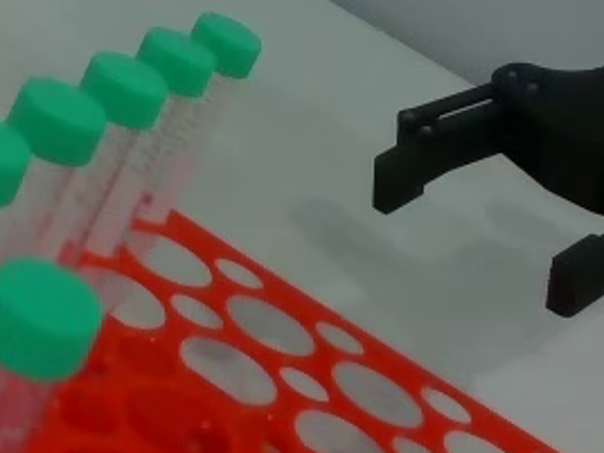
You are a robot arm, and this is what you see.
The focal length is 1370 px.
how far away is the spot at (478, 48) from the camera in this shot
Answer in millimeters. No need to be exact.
945 millimetres

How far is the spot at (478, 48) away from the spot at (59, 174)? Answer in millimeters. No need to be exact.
687 millimetres

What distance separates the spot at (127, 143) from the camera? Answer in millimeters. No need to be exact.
323 millimetres

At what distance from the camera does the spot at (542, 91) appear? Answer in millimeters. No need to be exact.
488 millimetres

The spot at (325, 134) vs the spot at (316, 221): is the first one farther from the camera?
yes

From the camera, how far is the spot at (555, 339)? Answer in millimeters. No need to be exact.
619 millimetres

